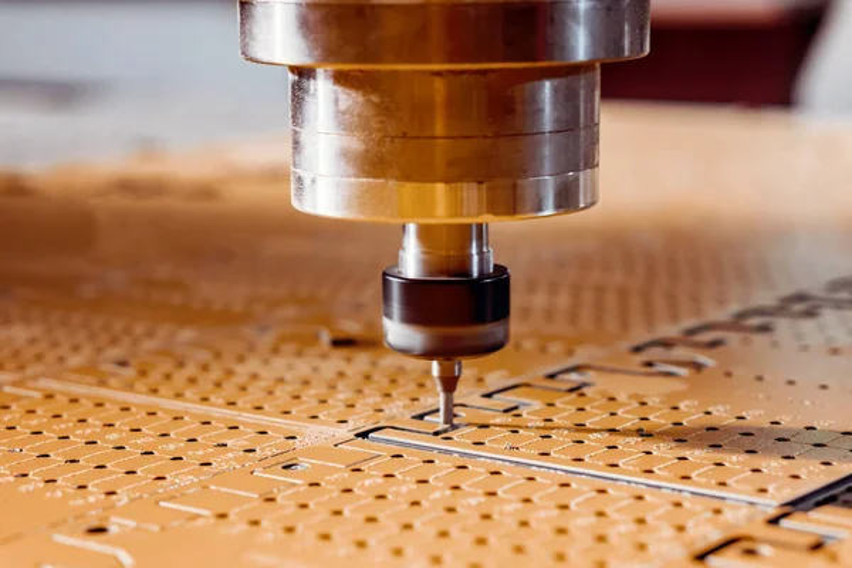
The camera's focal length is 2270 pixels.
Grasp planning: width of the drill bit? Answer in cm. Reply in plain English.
I'd put it at 0.5 cm.
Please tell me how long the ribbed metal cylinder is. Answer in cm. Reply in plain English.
close to 7.1 cm
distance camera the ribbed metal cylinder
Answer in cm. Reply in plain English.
Roughly 52.5 cm.
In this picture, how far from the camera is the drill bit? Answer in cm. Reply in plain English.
The drill bit sits about 58.3 cm away.
